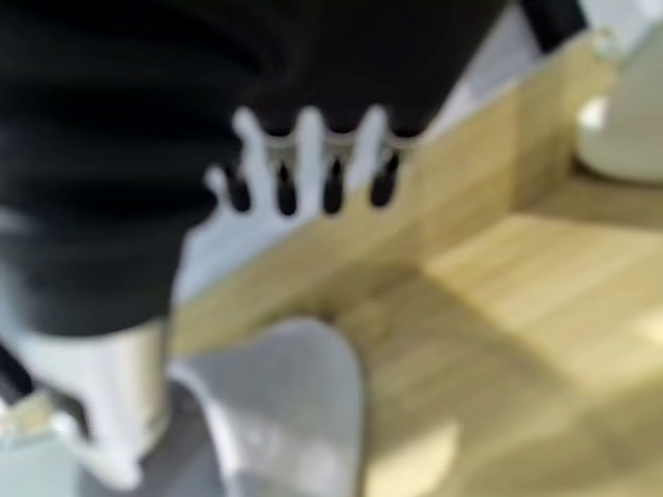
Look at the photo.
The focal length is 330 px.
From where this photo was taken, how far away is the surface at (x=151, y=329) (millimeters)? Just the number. 110
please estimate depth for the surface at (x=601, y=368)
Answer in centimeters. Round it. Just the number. 14
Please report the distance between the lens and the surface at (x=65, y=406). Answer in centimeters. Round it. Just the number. 12
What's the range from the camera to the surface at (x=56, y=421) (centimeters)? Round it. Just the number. 13
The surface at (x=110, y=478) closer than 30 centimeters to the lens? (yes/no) Yes
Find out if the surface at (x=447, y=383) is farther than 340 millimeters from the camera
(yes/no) No
